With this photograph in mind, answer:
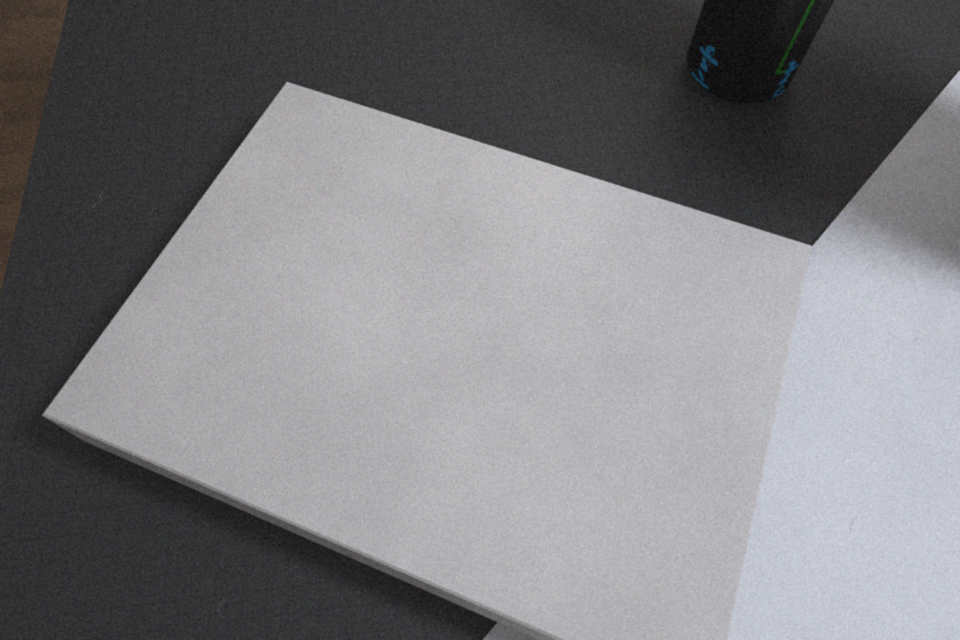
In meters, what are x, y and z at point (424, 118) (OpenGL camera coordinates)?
(-0.027, 0.098, -0.334)

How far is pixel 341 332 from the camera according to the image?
24.4 centimetres

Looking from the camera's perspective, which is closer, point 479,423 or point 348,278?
point 479,423

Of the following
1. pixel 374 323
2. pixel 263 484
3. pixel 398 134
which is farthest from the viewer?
pixel 398 134

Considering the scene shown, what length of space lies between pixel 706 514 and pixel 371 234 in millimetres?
154

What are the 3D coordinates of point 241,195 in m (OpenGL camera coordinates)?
(-0.094, 0.049, -0.272)

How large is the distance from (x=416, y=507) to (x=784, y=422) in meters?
0.144

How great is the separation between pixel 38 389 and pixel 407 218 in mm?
159

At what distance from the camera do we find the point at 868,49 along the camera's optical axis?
0.357m

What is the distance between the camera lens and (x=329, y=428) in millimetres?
228

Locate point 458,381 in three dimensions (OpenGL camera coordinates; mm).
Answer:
(-7, -21, -236)

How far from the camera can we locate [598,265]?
25.8 cm

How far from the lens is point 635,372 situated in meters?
0.238

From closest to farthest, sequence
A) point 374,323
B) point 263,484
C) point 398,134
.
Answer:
point 263,484, point 374,323, point 398,134

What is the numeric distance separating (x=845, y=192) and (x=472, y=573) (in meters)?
0.241

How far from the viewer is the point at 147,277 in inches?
10.03

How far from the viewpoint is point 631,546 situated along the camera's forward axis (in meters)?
0.211

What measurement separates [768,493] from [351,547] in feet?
0.488

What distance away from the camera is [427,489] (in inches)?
8.62

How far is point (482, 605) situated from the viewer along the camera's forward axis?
0.203 meters

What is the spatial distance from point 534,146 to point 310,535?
201 mm

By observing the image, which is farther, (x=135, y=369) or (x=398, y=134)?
(x=398, y=134)
